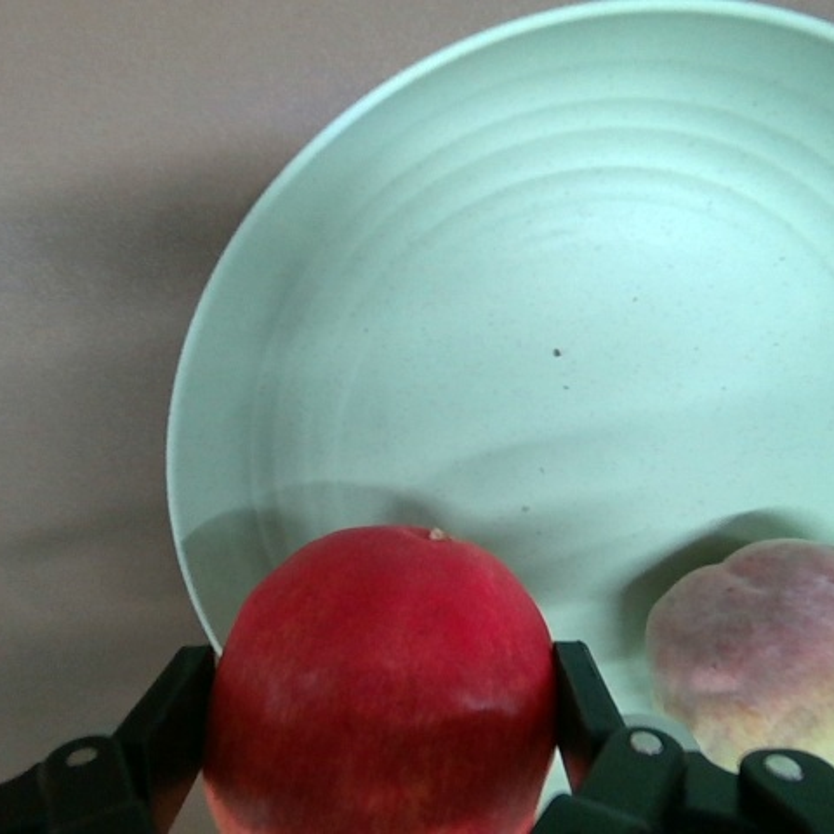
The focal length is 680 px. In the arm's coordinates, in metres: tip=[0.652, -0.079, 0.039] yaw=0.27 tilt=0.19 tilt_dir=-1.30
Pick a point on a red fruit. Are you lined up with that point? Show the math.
Red fruit: pixel (383, 694)
Spot straight below the gripper: (390, 583)
Offset right in the picture ≈ 0.002 m
Offset up in the picture ≈ 0.023 m (measured in the arm's xy plane; from this camera angle, the point appears below the landing spot)
Picture right, in the arm's axes = (cos(yaw), sin(yaw)) = (cos(0.27), sin(0.27)) = (0.964, 0.267)
Picture up, in the arm's axes = (-sin(yaw), cos(yaw)) = (-0.267, 0.964)
Move = offset right · picture right + offset up · picture up = 0.002 · (0.964, 0.267) + 0.023 · (-0.267, 0.964) = (-0.004, 0.023) m
Target = tip + move = (0.652, -0.079) + (-0.004, 0.023) = (0.648, -0.056) m
Length of the move = √((-0.004)² + 0.023²) = 0.023 m
Lined up (within 0.02 m)? 0.023 ≥ 0.02, so no
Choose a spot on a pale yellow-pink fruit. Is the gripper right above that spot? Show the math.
Pale yellow-pink fruit: pixel (793, 643)
Spot straight below the gripper: (390, 583)
Offset right in the picture ≈ 0.093 m
Offset up in the picture ≈ 0.011 m (measured in the arm's xy plane; from this camera angle, the point appears below the landing spot)
Picture right, in the arm's axes = (cos(yaw), sin(yaw)) = (cos(0.27), sin(0.27)) = (0.964, 0.267)
Picture up, in the arm's axes = (-sin(yaw), cos(yaw)) = (-0.267, 0.964)
Move = offset right · picture right + offset up · picture up = 0.093 · (0.964, 0.267) + 0.011 · (-0.267, 0.964) = (0.087, 0.035) m
Target = tip + move = (0.652, -0.079) + (0.087, 0.035) = (0.739, -0.044) m
Length of the move = √(0.087² + 0.035²) = 0.094 m
Lined up (within 0.02 m)? 0.094 ≥ 0.02, so no
